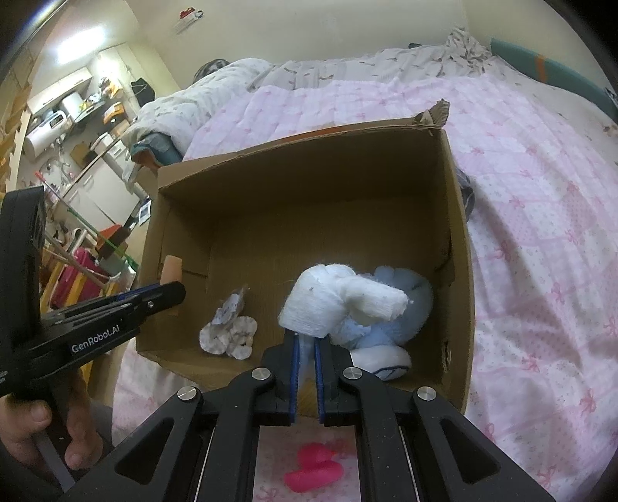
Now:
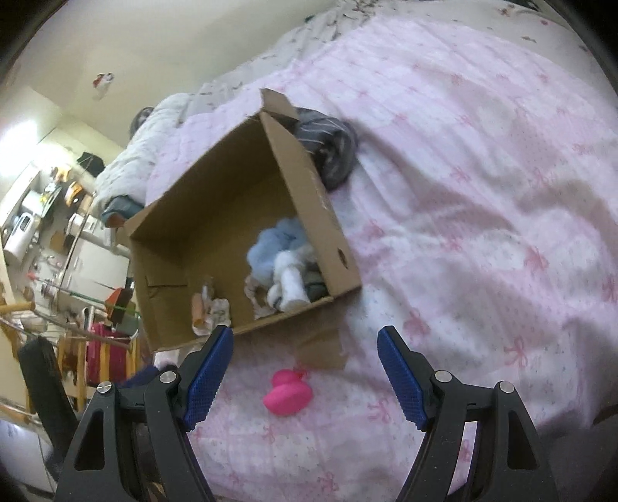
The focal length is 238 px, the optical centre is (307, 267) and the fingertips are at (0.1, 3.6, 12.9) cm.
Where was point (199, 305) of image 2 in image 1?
[222, 317]
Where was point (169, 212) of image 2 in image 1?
[222, 184]
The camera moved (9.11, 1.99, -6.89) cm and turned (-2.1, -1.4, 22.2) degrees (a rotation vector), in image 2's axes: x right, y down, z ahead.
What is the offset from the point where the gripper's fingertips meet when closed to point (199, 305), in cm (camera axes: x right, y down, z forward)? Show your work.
Match in image 1: (222, 317)
Lens distortion: too large to triangulate
Depth ≈ 29.9 cm
Right of the camera ≈ -14.7 cm
Down from the camera ≈ 5.1 cm
Offset = (right, down, depth) - fingertips = (-14.7, 5.1, 29.9) - (0.1, 3.6, 12.9) = (-14.8, 1.5, 17.0) cm
Between the fingers? no
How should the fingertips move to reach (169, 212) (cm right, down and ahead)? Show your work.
Match in image 1: (222, 184)
Lens distortion: too large to triangulate
Depth ≈ 28.0 cm
Right of the camera ≈ -18.8 cm
Down from the camera ≈ -7.5 cm
Offset = (right, down, depth) - fingertips = (-18.8, -7.5, 28.0) - (0.1, 3.6, 12.9) = (-18.9, -11.1, 15.1) cm
Between the fingers? no
